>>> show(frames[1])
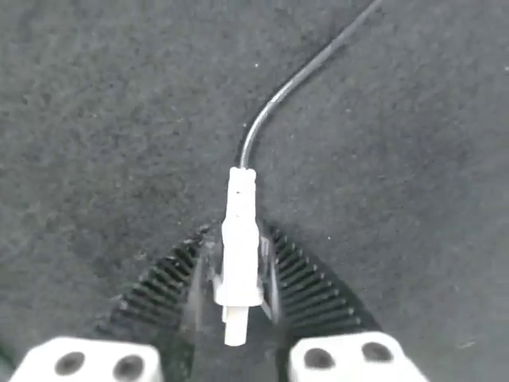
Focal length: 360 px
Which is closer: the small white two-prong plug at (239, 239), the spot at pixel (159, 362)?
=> The spot at pixel (159, 362)
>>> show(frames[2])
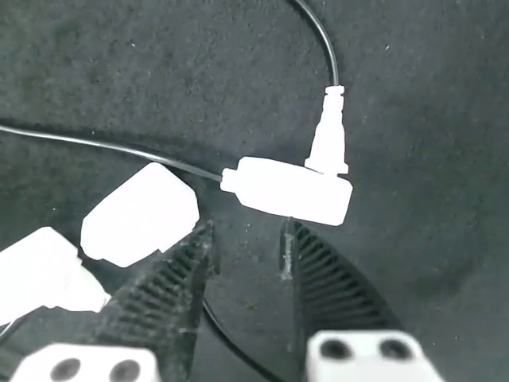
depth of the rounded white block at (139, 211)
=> 16.3 centimetres
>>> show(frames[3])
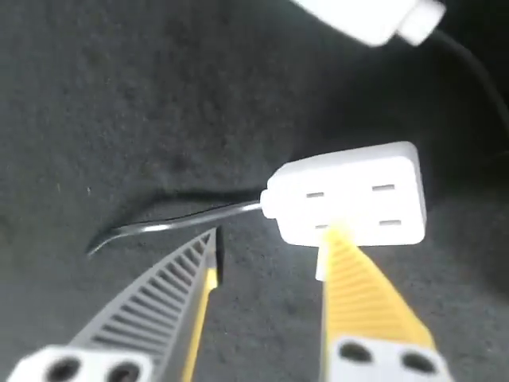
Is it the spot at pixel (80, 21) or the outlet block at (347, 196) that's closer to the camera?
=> The outlet block at (347, 196)
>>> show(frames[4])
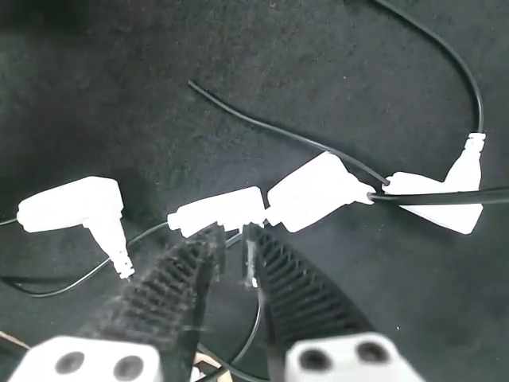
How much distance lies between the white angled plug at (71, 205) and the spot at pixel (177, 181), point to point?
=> 6.0 centimetres
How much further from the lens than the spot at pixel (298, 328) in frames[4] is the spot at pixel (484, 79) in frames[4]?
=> 13.6 centimetres
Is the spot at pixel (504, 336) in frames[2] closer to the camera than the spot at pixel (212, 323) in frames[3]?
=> No
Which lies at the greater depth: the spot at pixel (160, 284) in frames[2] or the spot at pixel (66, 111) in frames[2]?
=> The spot at pixel (66, 111) in frames[2]
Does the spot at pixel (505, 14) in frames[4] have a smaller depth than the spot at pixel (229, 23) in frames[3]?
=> No
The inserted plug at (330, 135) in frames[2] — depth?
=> 16.4 centimetres
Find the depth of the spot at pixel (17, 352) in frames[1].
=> 13.0 centimetres
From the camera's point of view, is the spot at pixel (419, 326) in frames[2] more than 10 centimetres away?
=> Yes
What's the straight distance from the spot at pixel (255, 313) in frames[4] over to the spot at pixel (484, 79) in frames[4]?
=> 20.9 centimetres
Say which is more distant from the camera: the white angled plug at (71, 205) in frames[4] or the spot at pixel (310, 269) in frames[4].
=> The white angled plug at (71, 205) in frames[4]
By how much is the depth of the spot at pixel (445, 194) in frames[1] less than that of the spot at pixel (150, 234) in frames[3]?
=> 6.1 centimetres
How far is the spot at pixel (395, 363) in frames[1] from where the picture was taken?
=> 7.3 centimetres
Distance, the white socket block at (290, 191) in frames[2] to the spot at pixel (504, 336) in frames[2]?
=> 18.1 centimetres
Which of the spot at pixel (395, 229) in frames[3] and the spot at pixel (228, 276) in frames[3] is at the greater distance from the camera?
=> The spot at pixel (228, 276) in frames[3]
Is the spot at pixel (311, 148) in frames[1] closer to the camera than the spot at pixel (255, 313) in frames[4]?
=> Yes
